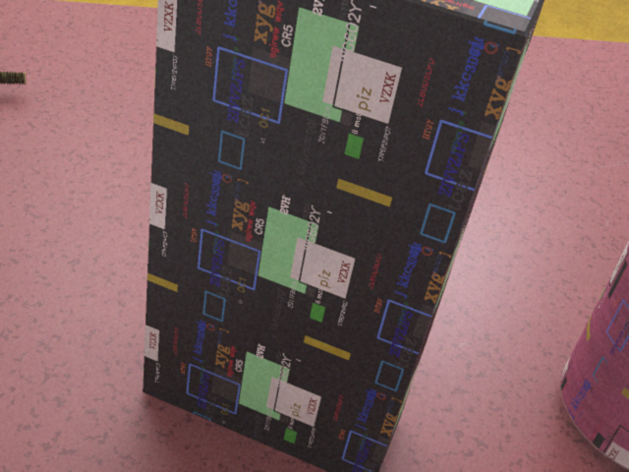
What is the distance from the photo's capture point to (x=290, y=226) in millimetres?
248

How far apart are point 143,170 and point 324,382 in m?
0.20

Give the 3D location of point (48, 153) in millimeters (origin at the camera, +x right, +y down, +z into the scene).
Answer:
(-141, -43, 435)

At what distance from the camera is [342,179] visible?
9.11 inches

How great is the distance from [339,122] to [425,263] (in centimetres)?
4.8

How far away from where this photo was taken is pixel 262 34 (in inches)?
8.49

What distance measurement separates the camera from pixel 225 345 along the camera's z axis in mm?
288

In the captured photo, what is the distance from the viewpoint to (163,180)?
256 mm

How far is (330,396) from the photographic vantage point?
28.3cm

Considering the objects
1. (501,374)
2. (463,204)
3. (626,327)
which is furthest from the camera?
(501,374)

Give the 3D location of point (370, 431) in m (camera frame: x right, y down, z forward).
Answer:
(0.019, 0.068, 0.285)

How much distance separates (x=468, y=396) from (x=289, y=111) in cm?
17.4

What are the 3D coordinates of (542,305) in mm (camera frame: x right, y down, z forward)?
(111, 34, 401)

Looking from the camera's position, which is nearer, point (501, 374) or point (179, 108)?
point (179, 108)

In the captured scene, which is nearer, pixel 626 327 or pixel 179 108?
pixel 179 108

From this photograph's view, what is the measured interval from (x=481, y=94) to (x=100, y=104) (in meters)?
0.33

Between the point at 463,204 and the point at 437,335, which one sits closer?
the point at 463,204

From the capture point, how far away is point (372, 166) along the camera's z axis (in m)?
0.23

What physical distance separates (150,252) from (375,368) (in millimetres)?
84

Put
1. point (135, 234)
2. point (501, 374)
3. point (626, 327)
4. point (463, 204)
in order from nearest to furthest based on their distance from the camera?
1. point (463, 204)
2. point (626, 327)
3. point (501, 374)
4. point (135, 234)

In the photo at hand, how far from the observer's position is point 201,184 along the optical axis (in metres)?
0.25

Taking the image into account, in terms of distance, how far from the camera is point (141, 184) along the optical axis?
16.80 inches

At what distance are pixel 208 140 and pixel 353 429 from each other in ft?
0.38
